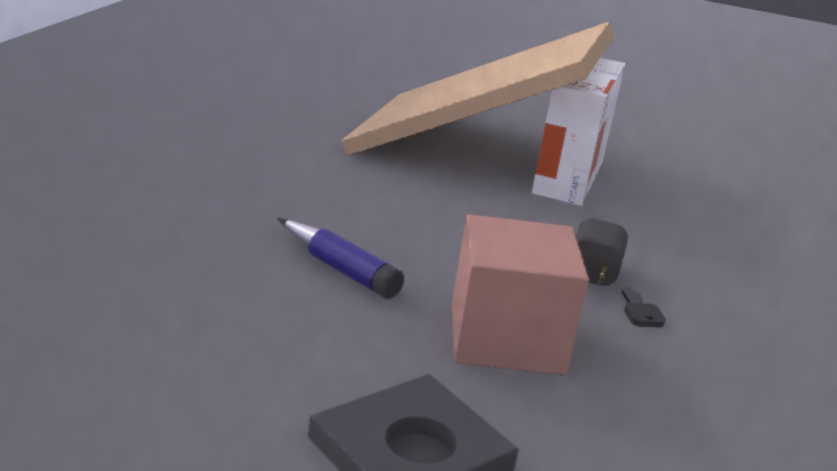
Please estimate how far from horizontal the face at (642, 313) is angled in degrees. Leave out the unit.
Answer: 2
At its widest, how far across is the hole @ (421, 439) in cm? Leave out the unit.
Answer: 3
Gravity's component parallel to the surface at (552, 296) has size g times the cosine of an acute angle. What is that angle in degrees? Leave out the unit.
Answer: 0
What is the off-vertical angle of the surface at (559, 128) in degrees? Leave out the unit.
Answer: 0
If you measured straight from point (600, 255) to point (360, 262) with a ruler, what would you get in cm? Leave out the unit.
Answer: 13
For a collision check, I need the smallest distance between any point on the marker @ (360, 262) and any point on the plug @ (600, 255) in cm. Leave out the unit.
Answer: 9
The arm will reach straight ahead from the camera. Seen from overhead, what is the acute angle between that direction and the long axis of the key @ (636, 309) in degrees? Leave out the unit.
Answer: 12
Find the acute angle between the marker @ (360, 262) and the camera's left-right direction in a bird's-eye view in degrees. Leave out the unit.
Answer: 42
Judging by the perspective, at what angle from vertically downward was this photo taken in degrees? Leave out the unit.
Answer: 63
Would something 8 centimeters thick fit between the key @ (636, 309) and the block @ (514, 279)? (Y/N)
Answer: N
